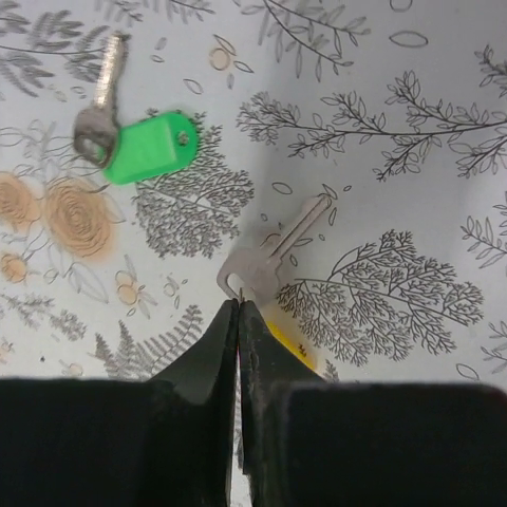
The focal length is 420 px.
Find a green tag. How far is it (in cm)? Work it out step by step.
Position in the image: (160, 145)
Edges: (140, 122), (157, 174)
Size in the image = √((157 - 140)² + (174 - 122)²) = 55 px
Physical size ≈ 2.2 cm
Depth = focal length × physical size / size in the image = 420 × 2.2 / 55 = 16.8 cm
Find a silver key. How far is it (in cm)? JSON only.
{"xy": [254, 264], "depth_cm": 17.0}
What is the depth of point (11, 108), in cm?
18.8
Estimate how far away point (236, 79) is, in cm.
15.0
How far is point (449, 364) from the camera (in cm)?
15.8
